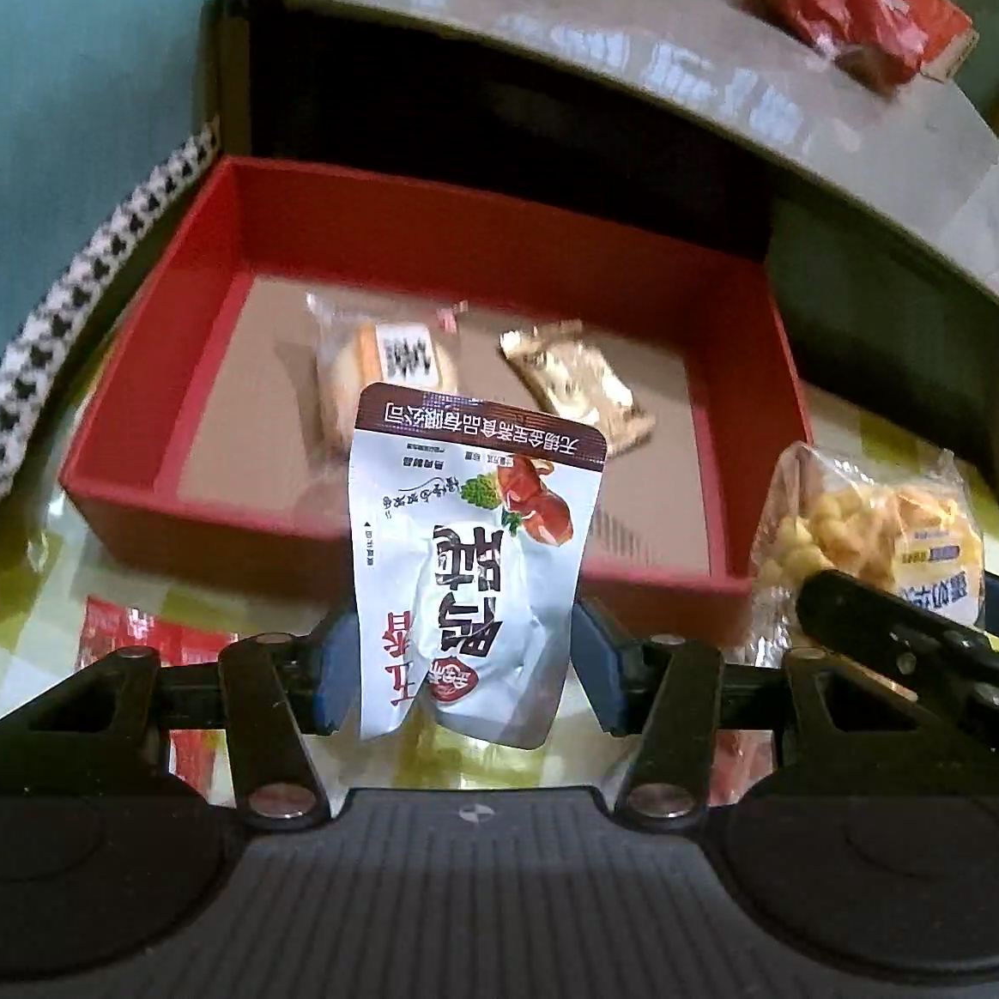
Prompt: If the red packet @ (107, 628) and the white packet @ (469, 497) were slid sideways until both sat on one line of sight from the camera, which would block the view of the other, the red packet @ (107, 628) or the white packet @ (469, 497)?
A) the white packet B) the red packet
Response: A)

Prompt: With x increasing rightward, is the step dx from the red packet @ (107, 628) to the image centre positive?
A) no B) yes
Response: B)

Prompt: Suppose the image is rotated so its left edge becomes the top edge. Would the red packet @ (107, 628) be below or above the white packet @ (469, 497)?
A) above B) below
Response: A)

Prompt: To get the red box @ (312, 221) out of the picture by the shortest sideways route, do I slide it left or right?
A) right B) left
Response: B)

